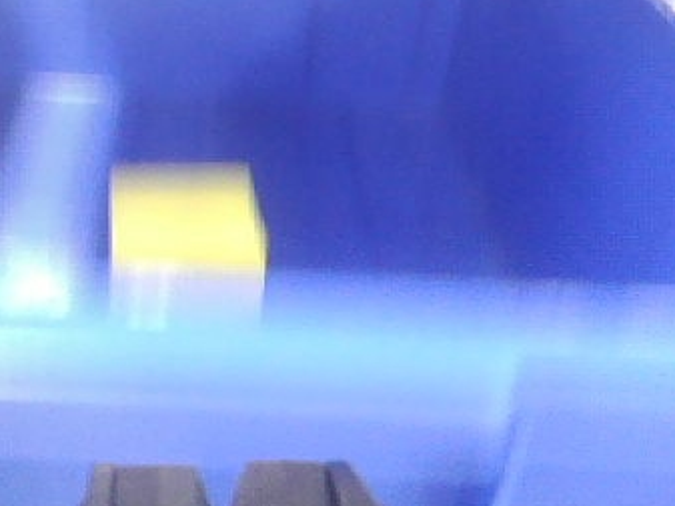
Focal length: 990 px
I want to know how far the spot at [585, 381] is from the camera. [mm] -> 200 mm.
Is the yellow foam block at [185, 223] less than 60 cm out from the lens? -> Yes.
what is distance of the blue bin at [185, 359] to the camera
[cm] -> 18.7 cm.
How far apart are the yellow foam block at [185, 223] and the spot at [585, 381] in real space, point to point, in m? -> 0.229 m.
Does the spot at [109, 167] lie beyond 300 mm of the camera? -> Yes.
